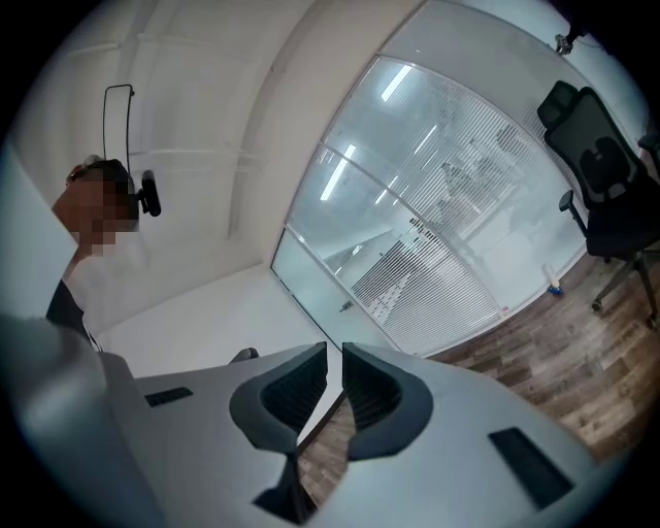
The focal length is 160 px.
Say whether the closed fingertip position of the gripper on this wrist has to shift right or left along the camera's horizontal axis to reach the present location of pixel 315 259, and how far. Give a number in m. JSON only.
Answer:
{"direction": "left", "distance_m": 0.198}

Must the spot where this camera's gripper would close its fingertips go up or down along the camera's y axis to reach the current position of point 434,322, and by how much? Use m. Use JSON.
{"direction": "down", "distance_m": 0.478}

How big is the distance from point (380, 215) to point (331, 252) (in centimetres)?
65.5

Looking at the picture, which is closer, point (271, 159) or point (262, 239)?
point (271, 159)

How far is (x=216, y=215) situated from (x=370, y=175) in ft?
7.869

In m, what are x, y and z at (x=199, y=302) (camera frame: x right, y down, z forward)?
(-1.965, 0.555, 1.870)

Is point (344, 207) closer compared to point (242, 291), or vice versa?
point (344, 207)

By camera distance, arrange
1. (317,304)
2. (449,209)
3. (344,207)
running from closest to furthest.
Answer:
(449,209)
(344,207)
(317,304)

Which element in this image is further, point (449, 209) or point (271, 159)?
point (271, 159)

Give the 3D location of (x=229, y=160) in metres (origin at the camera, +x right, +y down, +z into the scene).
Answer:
(-1.389, -1.419, 1.648)

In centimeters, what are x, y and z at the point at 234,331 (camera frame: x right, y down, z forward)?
(-133.6, 90.8, 184.0)

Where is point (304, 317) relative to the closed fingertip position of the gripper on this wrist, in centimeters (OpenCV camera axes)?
(-41.1, 73.4, 217.5)

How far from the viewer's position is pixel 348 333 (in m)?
1.953

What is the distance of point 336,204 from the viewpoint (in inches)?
57.47

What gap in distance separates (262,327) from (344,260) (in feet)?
4.906

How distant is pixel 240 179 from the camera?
2.006 m

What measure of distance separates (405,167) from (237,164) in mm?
2139

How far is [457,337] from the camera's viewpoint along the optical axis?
115.4 cm

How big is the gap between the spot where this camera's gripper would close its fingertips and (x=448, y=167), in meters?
1.315

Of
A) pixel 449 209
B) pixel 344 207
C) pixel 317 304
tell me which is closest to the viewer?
pixel 449 209

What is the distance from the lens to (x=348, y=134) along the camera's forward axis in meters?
1.147

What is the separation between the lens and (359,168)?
120.6 centimetres

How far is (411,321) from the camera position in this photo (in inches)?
54.54

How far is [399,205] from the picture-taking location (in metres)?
1.135

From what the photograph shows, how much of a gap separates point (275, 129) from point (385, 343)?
9.669 ft

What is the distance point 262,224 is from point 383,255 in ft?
6.059

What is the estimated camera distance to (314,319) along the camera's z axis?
2.260 meters
